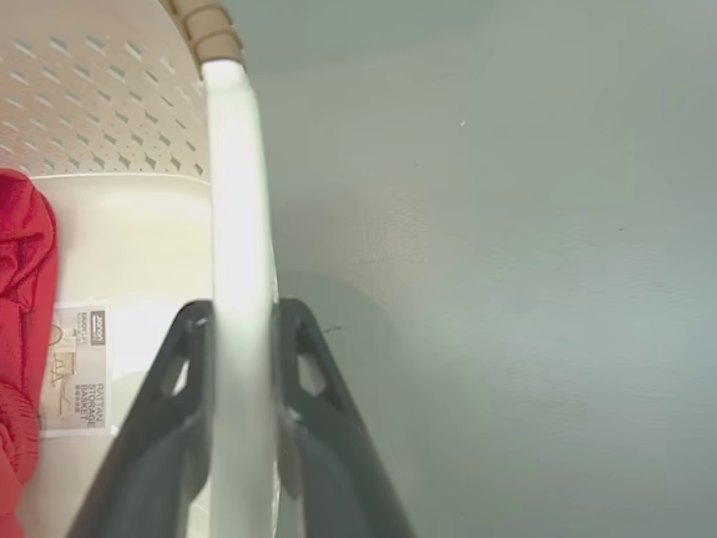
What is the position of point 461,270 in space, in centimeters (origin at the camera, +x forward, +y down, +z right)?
(27.1, 0.1, 4.3)

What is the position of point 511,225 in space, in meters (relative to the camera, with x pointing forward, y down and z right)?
(0.275, -0.018, 0.064)

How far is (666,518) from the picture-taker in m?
0.265

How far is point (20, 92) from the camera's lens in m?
0.216

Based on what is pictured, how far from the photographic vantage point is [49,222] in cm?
24.3

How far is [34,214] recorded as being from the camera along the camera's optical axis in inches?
9.44

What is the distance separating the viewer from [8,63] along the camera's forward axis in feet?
0.667

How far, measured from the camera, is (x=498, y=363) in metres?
0.270

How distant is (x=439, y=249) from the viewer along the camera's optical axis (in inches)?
10.63

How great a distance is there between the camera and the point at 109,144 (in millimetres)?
237

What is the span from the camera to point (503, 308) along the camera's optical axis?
0.272m

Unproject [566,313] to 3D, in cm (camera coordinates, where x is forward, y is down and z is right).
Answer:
(27.6, 1.9, 8.7)
